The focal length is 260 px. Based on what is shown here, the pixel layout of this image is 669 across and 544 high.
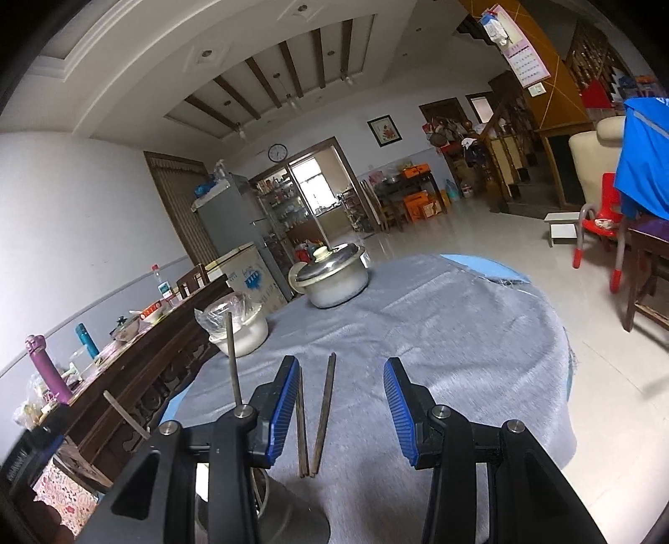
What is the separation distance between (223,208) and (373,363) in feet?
10.242

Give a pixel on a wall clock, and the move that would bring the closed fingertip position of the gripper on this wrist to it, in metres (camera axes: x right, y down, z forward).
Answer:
[277,152], offset (-1.153, -2.743, 4.101)

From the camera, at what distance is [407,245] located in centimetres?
311.9

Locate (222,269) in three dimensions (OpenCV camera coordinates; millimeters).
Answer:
(-907, -204, 1854)

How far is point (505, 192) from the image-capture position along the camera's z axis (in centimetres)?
248.2

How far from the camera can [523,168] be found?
2306mm

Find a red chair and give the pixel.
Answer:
[602, 226]

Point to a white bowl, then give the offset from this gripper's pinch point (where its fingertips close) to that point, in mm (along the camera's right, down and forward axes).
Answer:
(241, 330), offset (-252, 53, 496)

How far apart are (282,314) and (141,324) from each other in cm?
63.9

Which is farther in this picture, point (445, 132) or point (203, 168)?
point (445, 132)

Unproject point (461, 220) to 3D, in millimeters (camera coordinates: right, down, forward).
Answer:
(1615, -981, 3009)

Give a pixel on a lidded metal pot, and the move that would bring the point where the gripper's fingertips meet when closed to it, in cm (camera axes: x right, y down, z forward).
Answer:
(334, 276), offset (-1.1, -8.4, 51.0)

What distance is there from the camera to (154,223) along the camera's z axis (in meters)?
2.026

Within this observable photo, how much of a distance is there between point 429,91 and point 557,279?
481.2 centimetres

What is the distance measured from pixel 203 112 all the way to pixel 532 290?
145.98 inches

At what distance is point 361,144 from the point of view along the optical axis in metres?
4.205

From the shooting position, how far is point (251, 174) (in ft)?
14.331

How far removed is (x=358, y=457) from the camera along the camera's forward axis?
0.246 metres

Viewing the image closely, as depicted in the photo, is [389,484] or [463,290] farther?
[463,290]

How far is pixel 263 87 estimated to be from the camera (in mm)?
2454

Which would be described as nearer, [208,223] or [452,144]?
[208,223]

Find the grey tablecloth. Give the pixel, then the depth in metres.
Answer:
[459,334], 0.351 metres
